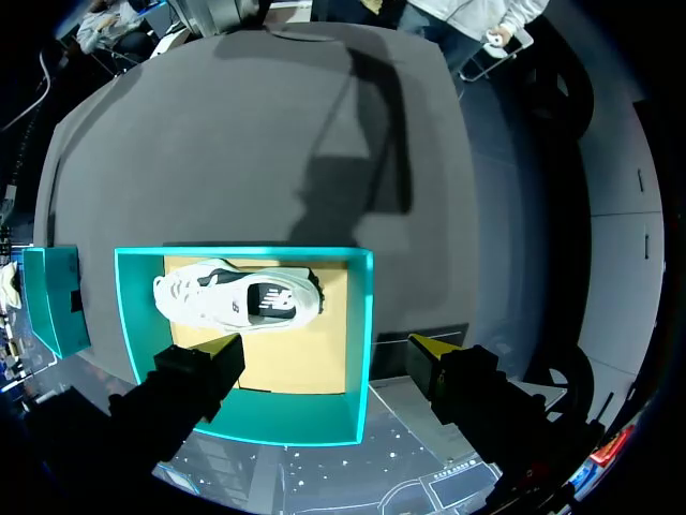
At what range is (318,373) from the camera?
1.274ft

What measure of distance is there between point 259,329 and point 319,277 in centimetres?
14.1

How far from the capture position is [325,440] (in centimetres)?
26.6

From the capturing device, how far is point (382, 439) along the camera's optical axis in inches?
16.03

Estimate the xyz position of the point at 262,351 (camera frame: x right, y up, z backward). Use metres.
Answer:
(-0.135, -0.174, -0.377)

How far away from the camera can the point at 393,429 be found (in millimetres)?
408

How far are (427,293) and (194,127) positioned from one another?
1.922 feet

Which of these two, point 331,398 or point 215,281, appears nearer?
point 215,281

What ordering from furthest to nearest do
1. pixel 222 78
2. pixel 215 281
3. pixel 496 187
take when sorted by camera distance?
pixel 496 187 > pixel 222 78 > pixel 215 281

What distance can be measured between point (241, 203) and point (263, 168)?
0.07m

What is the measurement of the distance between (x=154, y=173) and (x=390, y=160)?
1.615 ft

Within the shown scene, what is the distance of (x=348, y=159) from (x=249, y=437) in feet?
1.65

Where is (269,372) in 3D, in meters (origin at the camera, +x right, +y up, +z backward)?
(-0.125, -0.220, -0.379)

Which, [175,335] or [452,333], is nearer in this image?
[175,335]

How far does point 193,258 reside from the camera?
14.16 inches

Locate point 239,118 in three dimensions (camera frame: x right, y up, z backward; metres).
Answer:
(-0.190, 0.274, -0.361)

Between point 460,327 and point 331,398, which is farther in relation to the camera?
point 460,327

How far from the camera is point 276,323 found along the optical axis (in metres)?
0.28

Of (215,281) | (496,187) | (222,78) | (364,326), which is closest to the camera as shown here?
(364,326)

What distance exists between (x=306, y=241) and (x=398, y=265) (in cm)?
16.9

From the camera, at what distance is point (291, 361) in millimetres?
383

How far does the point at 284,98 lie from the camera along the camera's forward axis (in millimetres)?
367

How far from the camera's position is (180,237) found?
1.180 feet
